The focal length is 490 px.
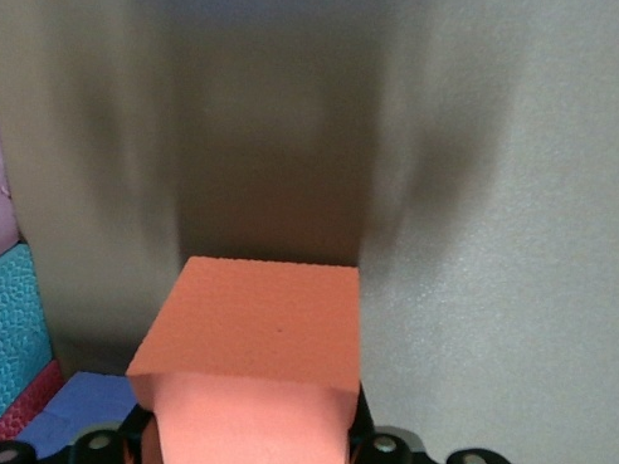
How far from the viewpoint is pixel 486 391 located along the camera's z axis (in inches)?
7.19

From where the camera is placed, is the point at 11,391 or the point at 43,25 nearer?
the point at 43,25

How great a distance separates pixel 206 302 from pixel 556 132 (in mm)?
112

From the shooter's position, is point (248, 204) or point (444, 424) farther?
point (444, 424)

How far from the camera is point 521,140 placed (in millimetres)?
145

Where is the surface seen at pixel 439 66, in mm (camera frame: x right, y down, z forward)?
(37, -47, 140)

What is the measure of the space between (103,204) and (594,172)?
0.534ft

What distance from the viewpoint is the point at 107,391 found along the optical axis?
0.20 meters

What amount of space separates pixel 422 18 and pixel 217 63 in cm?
6.2

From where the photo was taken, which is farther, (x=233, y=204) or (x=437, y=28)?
(x=233, y=204)

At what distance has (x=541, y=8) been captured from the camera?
130 millimetres

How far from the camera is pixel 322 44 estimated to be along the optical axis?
0.468 feet

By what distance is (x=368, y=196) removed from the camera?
6.27 inches

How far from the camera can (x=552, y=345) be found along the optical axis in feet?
0.56

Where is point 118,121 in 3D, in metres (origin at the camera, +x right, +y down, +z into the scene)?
(-0.065, -0.038, 0.163)

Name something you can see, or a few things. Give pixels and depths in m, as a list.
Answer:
- orange block [253, 416]: 0.122 m

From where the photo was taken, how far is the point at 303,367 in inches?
4.72

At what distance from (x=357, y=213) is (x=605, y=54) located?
3.18 inches
